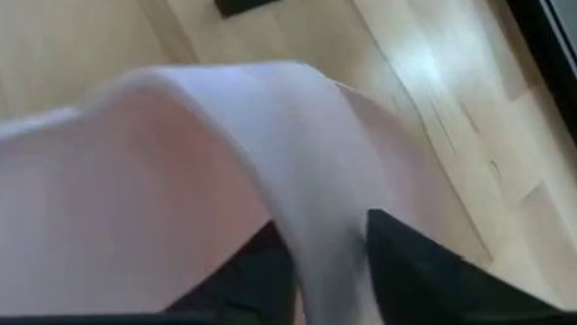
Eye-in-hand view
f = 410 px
the tabletop at (16, 34) vs pixel (212, 30) nearer: tabletop at (16, 34)
Euclidean the tabletop at (16, 34)–pixel (403, 94) (centimeters): 17.6
measured depth of pixel (95, 306) (centimeters): 13.6
camera proximity pixel (403, 94) vs pixel (24, 21): pixel (24, 21)
Distance (pixel (212, 30), pixel (462, 117)) (centimeters): 15.1
